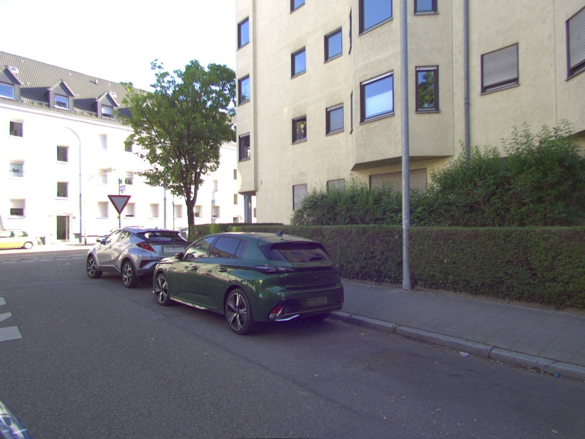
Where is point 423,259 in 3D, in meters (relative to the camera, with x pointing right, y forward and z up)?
(2.73, 7.70, -0.80)

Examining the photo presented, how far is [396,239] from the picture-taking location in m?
7.99

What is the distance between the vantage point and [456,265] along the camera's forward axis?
7.09 meters

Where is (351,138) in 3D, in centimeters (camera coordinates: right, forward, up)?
(201, 1252, 268)

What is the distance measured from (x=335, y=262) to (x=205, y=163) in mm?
17900

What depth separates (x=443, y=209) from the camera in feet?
27.8

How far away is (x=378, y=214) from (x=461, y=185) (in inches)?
89.0

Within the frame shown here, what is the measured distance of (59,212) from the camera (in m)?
30.1

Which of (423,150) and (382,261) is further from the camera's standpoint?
(423,150)

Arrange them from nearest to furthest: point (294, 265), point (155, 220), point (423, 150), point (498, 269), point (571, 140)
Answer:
point (294, 265)
point (498, 269)
point (571, 140)
point (423, 150)
point (155, 220)

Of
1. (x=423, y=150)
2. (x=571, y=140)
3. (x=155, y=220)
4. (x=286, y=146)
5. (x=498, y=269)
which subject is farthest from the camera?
(x=155, y=220)

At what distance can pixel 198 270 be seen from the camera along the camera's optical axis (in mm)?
5911

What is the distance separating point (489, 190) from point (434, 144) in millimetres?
3086

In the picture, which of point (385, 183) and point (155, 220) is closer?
point (385, 183)

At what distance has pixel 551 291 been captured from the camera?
6.03 metres

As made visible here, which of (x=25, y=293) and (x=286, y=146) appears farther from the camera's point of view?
(x=286, y=146)

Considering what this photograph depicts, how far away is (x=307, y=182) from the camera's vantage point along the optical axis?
14.6 meters

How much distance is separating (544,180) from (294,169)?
9412 mm

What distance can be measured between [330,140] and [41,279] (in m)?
10.5

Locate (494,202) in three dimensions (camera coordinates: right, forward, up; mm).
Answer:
(4314, 7947, 346)

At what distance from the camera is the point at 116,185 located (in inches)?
1330

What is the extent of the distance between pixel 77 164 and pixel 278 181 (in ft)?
78.9

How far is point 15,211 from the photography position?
1107 inches
